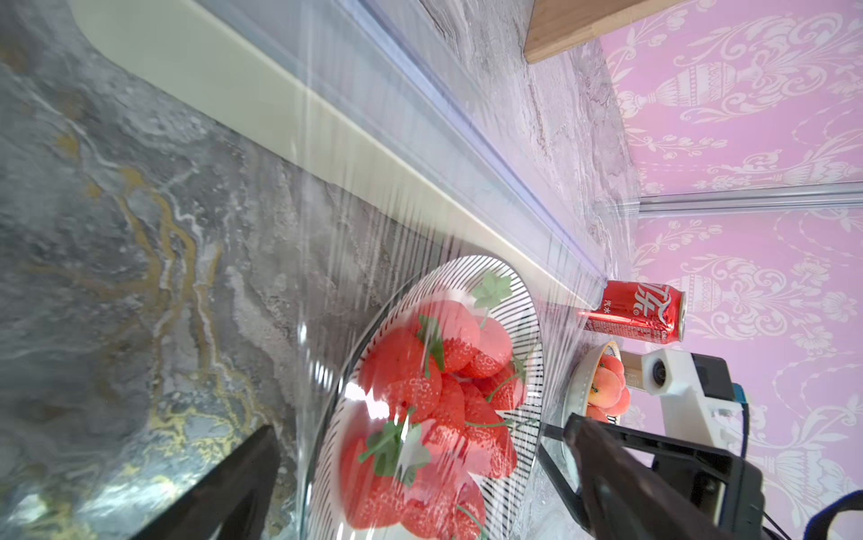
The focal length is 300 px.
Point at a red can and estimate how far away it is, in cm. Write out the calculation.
Pixel: (642, 310)
Endpoints: (633, 338), (640, 282)
Size in the image = √((640 − 633)² + (338 − 282)²) = 56 px
True size ≈ 6.3 cm
Depth = focal length × true size ÷ size in the image = 300 × 6.3 ÷ 56 = 33.8 cm
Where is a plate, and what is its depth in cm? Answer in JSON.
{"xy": [451, 282], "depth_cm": 17.9}
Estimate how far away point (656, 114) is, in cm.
55.4
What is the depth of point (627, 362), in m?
0.50
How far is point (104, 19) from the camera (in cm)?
9.3
